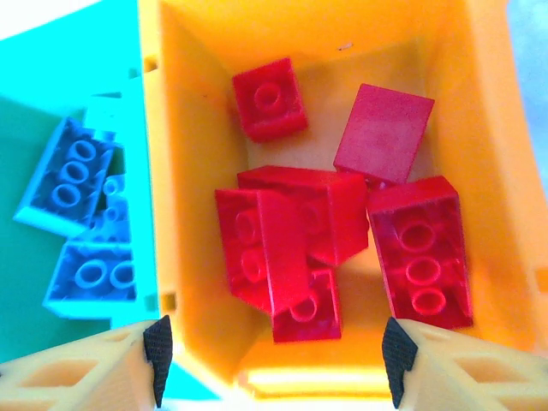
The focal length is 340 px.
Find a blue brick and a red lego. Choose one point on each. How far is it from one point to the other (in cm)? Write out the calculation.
Blue brick: at (57, 205), depth ≈ 18.0 cm
Red lego: at (269, 100), depth ≈ 17.0 cm
Gap in the image plane ≈ 12.6 cm
Depth gap = 18.0 − 17.0 = 1.0 cm
Distance = √(gap in the image plane² + depth gap²) = √(12.6² + 1.0²) = 12.6 cm
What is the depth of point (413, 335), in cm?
7.8
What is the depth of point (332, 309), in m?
0.155
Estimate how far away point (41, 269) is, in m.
0.192
